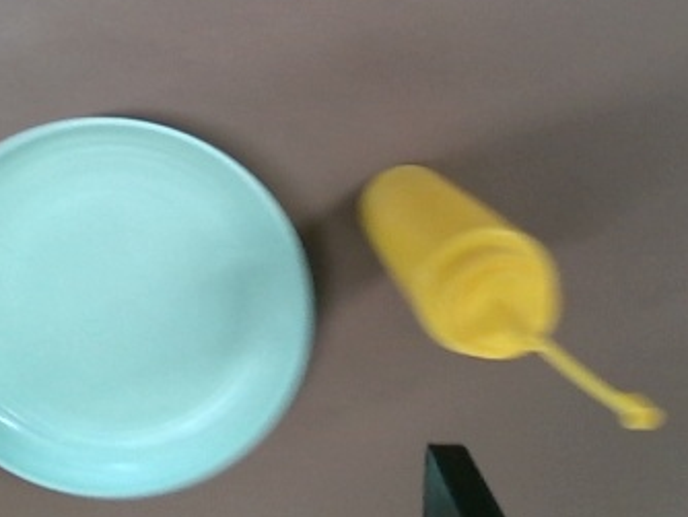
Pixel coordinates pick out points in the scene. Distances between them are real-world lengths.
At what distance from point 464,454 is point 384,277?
289mm

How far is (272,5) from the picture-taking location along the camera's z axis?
1.250 ft

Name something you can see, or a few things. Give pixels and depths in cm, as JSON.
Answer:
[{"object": "yellow squeeze bottle", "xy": [466, 266], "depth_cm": 27.7}]

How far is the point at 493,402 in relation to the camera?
465 mm

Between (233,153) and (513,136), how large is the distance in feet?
0.475

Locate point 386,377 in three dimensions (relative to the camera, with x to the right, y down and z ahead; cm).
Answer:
(2.2, 6.4, 45.1)

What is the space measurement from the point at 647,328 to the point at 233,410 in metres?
0.231

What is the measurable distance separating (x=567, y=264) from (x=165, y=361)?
0.220 metres

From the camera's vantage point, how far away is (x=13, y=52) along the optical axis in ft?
1.207

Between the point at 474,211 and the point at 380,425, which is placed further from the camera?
the point at 380,425

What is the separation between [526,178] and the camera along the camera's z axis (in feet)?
1.401

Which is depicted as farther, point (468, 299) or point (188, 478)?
point (188, 478)

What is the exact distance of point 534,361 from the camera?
46.1cm

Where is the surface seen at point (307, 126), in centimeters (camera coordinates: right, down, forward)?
(-1.9, -6.7, 40.2)

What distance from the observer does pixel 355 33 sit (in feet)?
1.284

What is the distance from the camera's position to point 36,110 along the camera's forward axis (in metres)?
0.378

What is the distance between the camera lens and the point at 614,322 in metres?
0.460

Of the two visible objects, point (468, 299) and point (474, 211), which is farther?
point (474, 211)
